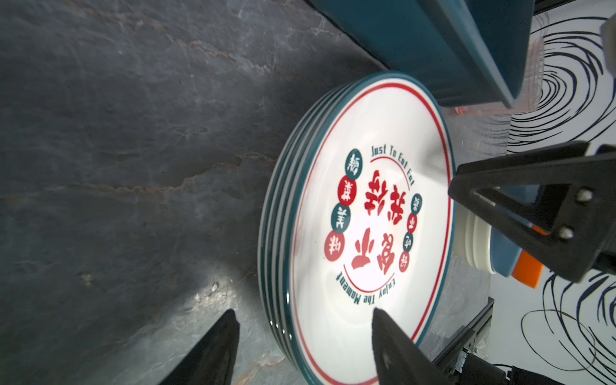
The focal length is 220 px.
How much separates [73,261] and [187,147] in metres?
0.058

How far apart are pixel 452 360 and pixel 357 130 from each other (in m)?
0.436

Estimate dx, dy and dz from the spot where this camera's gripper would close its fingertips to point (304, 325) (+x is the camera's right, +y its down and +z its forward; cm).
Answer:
(0.0, 1.2, 1.8)

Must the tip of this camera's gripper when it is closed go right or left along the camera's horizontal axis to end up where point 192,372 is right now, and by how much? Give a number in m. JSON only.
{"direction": "left", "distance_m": 0.031}

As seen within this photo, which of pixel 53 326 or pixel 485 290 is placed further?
pixel 485 290

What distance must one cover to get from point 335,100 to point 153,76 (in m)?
0.081

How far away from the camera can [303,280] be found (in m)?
0.111

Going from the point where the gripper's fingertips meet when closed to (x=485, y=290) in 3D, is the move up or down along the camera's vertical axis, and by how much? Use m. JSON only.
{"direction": "down", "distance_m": 0.168}

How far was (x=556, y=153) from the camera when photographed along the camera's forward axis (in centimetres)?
15.4

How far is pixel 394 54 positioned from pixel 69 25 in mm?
179

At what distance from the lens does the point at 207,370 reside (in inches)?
2.58

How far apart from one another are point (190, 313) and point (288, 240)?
0.212ft

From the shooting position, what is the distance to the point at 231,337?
0.084 meters

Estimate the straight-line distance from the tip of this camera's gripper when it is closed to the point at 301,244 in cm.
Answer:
3.0

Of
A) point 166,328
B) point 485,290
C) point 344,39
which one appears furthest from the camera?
point 485,290

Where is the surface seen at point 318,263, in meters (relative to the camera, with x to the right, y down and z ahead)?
(0.007, 0.036, 0.123)

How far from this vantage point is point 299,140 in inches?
4.07

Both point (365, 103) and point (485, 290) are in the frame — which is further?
point (485, 290)

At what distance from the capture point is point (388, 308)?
18.4cm

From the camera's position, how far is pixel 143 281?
94mm

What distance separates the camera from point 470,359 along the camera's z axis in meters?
0.375

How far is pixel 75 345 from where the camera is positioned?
0.082 m

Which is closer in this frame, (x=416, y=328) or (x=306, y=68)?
(x=306, y=68)

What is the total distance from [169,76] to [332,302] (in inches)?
5.58

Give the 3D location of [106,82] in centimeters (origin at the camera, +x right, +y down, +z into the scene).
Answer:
(-7.6, -4.0, 8.2)

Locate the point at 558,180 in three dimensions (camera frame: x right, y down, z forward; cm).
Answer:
(14.1, -0.8, 12.0)

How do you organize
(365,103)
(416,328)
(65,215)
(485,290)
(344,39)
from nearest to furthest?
(65,215)
(365,103)
(344,39)
(416,328)
(485,290)
